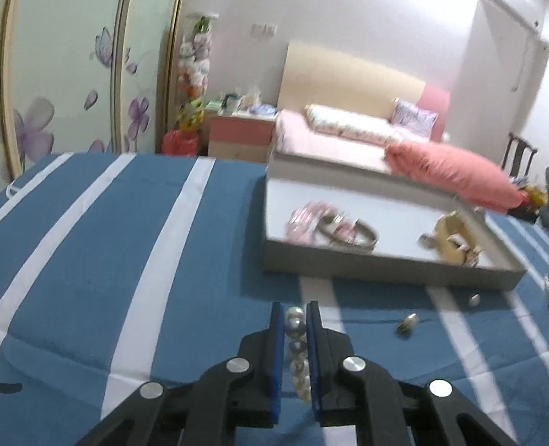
What depth does the camera see the spot at pixel column 407, row 421 at?
A. 5.8 cm B. 8.7 cm
Answer:
A.
Tell me how far into the scene the spot at pixel column 118, row 215 sits, measured from the camera.
A. 45.3 cm B. 26.8 cm C. 76.3 cm D. 128.6 cm
Answer:
B.
What is the distance between the camera and the spot at pixel column 356, row 119?
A. 190.0 cm B. 410.4 cm
Answer:
A.
